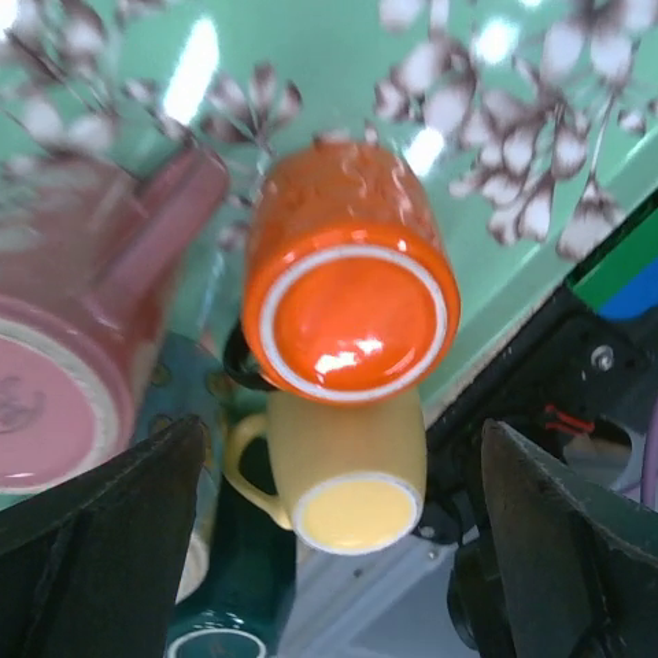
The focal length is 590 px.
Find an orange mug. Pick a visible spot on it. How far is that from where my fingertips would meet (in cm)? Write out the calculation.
Where the fingertips would meet: at (342, 431), depth ≈ 14.8 cm
Orange mug: at (346, 328), depth ≈ 21.9 cm
Ahead = object depth − fingertip depth = 21.9 − 14.8 = 7.1 cm
Right of the fingertips ≈ -0.2 cm
Down from the fingertips ≈ -2.6 cm
Straight-line distance = √(ahead² + right² + down²) = √(7.1² + (-0.2)² + (-2.6)²) = 7.6 cm
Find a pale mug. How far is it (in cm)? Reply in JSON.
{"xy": [346, 451], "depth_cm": 24.5}
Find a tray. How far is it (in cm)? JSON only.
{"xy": [544, 103], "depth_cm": 26.4}
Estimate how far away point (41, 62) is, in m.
0.233
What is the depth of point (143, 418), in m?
0.255
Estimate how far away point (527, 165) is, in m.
0.280
